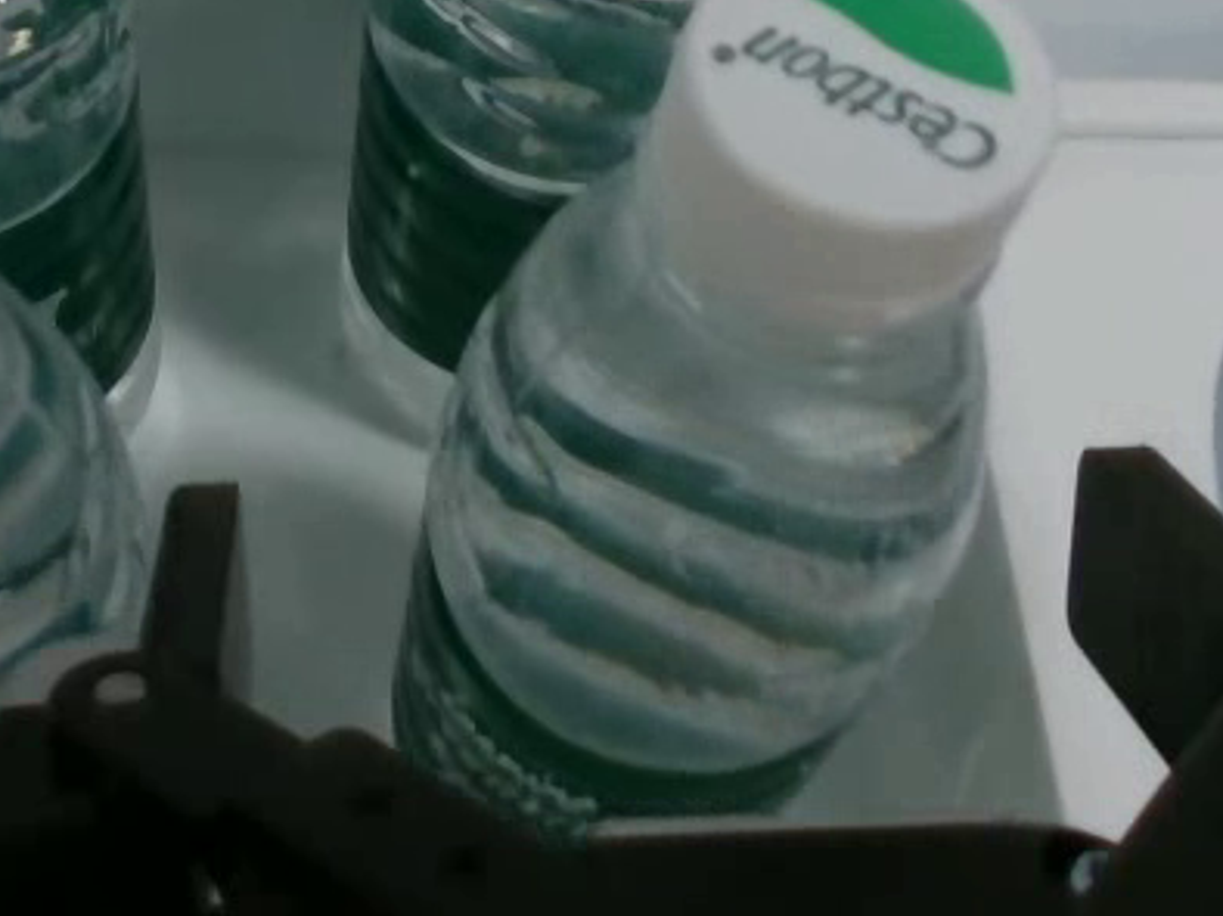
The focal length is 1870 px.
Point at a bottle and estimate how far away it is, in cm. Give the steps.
Location: (706, 479)
Edge pixels: (491, 309), (983, 473)
Apparent span = sqrt((983 - 491)**2 + (473 - 309)**2) = 519 px
True span ~ 5.3 cm
Distance = focal length * true span / apparent span = 1870 * 5.3 / 519 = 19.1 cm
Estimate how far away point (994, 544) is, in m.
0.26
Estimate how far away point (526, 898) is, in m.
0.10
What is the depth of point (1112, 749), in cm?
24.7
